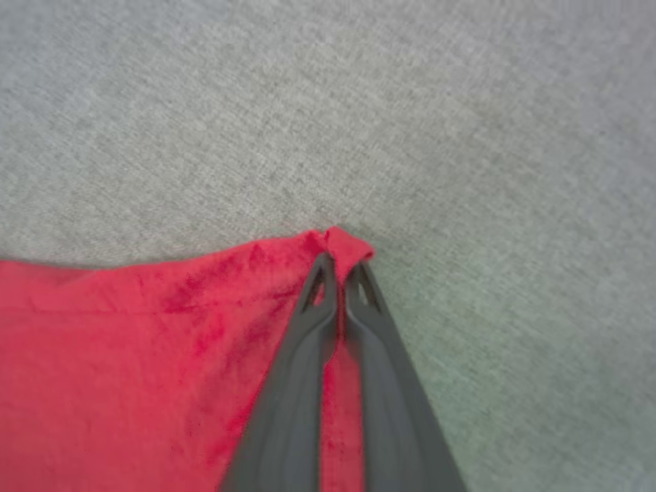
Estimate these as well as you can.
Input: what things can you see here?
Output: a red piece of cloth, two dark gripper fingers and a grey textured surface.
Input: Depth of the garment at column 105, row 354 from the viewer? Report lengths in inches. No need to be exact. Format: JSON
Output: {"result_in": 4}
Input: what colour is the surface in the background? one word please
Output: grey
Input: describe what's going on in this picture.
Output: a gripper with two dark fingers is pinching the edge of a red cloth that's lying on a plain grey surface.
Input: How far away from the viewer does pixel column 455, row 275 sit? Report lengths in inches. No need to be exact. Format: JSON
Output: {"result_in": 4}
